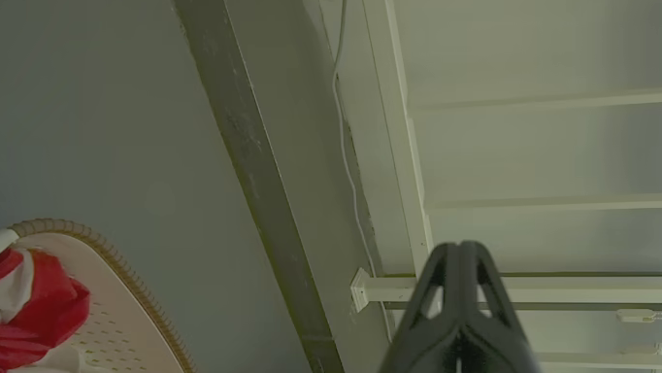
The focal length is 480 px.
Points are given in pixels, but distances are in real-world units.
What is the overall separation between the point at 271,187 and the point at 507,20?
0.547m

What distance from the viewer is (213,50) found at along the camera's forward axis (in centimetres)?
72.8

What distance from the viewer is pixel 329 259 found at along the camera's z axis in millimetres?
937

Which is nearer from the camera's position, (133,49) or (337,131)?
(133,49)

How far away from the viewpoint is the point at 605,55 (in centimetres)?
85.0

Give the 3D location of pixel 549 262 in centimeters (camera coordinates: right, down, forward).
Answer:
(47.3, 16.3, 95.6)

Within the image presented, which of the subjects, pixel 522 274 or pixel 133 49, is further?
pixel 522 274

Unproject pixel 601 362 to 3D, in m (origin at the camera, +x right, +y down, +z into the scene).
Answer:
(0.593, 0.390, 0.924)

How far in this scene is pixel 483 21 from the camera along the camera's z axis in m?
0.914

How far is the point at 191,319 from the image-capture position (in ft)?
2.262

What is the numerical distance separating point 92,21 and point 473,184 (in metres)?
0.680

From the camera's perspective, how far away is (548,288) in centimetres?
87.8

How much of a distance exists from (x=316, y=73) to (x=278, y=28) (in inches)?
5.39

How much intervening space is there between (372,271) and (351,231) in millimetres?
140

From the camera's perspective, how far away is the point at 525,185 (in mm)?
923

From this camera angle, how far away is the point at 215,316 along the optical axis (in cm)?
73.8

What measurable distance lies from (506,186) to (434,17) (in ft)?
1.202

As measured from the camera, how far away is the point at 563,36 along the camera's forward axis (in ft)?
2.844

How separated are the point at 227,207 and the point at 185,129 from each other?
13.5cm

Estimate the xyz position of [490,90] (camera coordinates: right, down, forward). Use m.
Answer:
(0.328, -0.201, 0.956)

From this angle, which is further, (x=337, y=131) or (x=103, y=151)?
(x=337, y=131)
